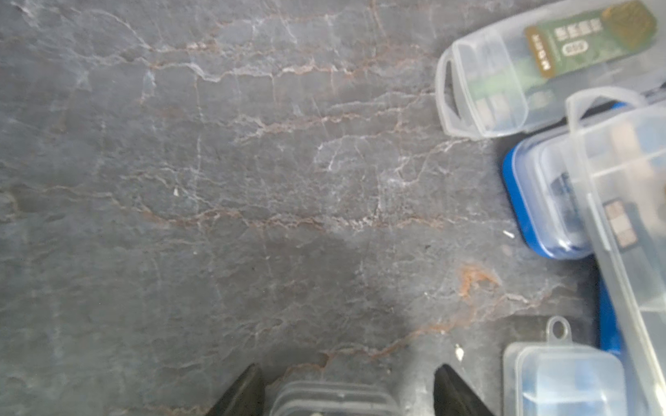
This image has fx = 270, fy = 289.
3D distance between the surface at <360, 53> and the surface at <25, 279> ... 5.6 in
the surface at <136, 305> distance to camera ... 3.8 in
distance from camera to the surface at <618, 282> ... 3.6 in
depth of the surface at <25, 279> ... 3.7 in
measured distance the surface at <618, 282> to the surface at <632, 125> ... 2.2 in
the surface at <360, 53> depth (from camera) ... 4.7 in
